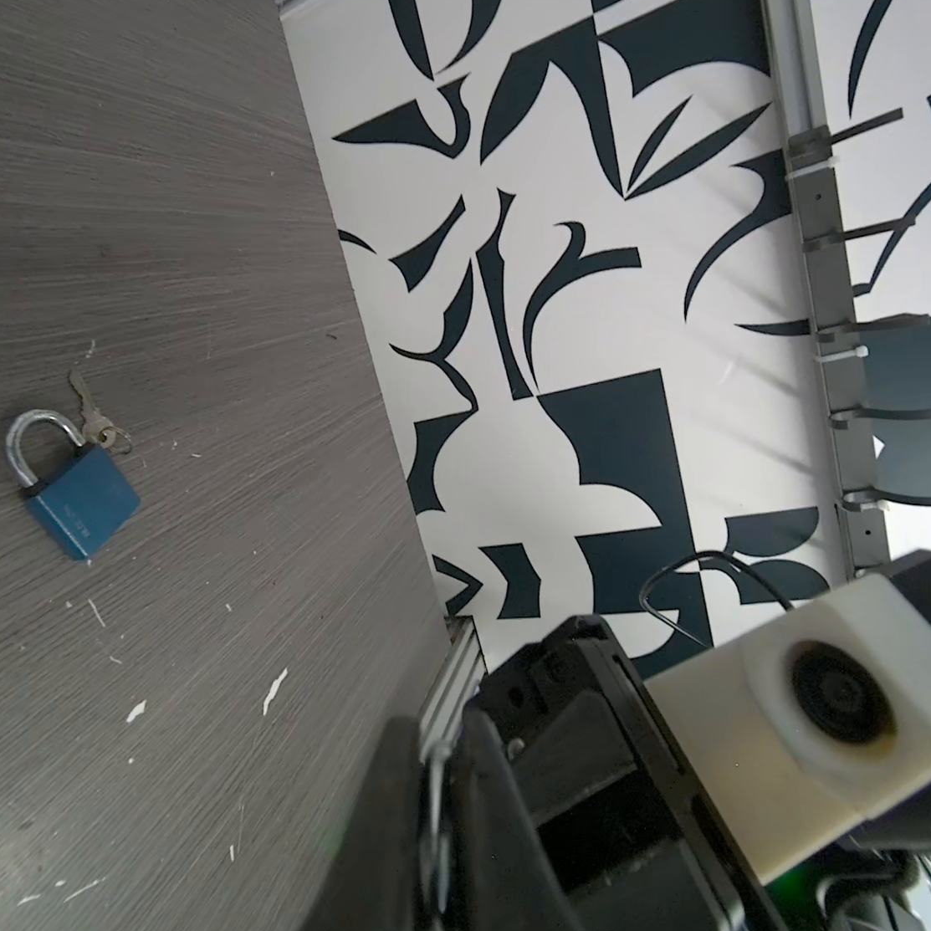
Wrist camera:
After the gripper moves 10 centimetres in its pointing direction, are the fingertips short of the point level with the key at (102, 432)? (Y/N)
Y.

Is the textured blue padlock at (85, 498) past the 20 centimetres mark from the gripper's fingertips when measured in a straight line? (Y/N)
Y.

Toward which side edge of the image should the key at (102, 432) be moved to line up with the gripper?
Right.

